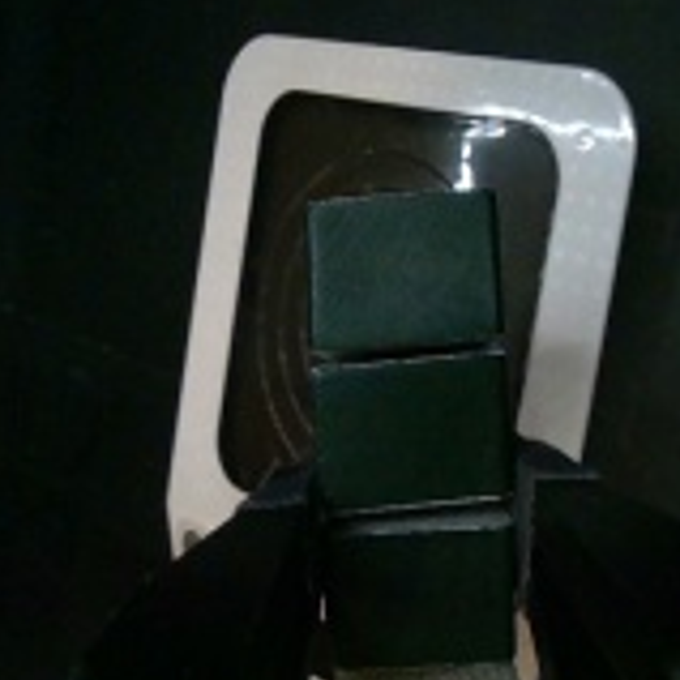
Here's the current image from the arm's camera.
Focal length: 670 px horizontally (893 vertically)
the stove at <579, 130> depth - 0.203 m.
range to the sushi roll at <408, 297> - 0.126 m.
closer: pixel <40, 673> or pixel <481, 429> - Pixel <481, 429>.
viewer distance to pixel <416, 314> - 0.126 m.
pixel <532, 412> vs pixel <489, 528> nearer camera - Pixel <489, 528>.
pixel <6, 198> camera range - 0.385 m.
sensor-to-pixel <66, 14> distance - 0.367 m.
